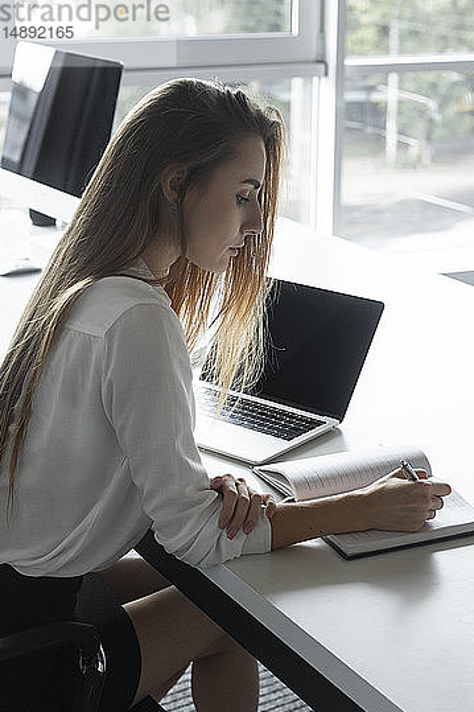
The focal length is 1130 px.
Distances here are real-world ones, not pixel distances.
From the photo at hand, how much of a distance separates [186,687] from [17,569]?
0.98m

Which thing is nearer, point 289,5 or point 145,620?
point 145,620

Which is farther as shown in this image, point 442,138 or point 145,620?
point 442,138

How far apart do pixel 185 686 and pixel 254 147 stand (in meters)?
1.24

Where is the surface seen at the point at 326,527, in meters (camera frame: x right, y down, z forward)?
(0.11, 0.20, 1.33)

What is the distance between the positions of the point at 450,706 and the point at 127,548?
1.67 ft

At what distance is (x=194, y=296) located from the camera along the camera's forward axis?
161 centimetres

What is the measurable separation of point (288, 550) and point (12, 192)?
68.1 inches

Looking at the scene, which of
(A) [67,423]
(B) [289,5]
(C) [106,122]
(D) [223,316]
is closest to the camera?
(A) [67,423]

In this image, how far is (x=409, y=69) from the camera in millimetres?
4374

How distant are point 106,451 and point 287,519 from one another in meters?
0.23

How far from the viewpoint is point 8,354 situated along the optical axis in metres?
1.41

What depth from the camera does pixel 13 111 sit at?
9.34ft

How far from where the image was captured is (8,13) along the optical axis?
373 centimetres

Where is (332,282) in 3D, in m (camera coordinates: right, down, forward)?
(0.20, -0.16, 2.38)

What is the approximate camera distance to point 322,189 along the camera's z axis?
4.42 meters

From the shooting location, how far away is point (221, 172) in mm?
1411

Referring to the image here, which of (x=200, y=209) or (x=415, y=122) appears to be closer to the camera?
(x=200, y=209)

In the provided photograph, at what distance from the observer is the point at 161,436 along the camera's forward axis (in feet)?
4.13

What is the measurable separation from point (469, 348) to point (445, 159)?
2.70 m

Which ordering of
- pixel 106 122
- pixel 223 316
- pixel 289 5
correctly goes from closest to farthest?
pixel 223 316, pixel 106 122, pixel 289 5

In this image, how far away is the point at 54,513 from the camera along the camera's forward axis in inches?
53.5

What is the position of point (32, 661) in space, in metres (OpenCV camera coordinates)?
(-0.24, 0.35, 1.30)
